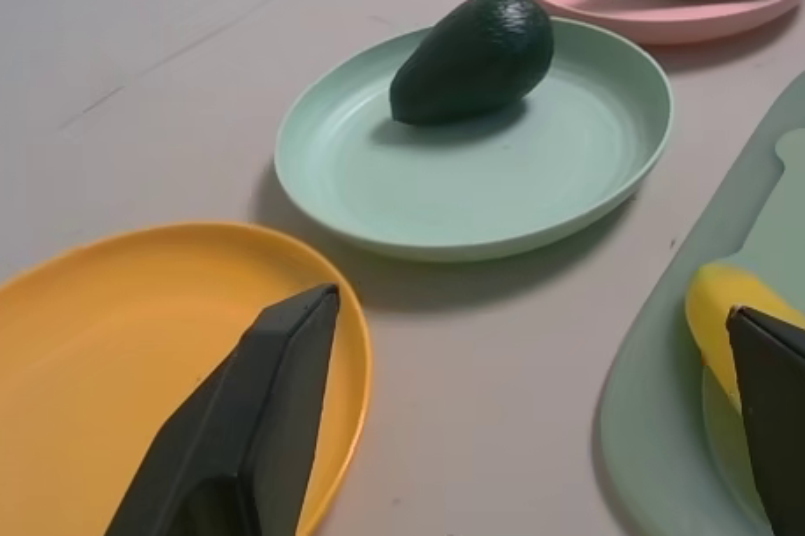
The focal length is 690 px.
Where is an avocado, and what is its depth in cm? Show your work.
Pixel: (482, 60)
Edge pixels: (391, 84), (553, 30)
Size in pixels = sqrt((553 - 391)**2 + (84 - 30)**2) = 171 px
Actual size ~ 8.7 cm
Distance from the camera = focal length * actual size / size in pixels = 690 * 8.7 / 171 = 35.1 cm
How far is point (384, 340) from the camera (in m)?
0.28
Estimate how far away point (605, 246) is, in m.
0.30
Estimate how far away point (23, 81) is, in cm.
49.4
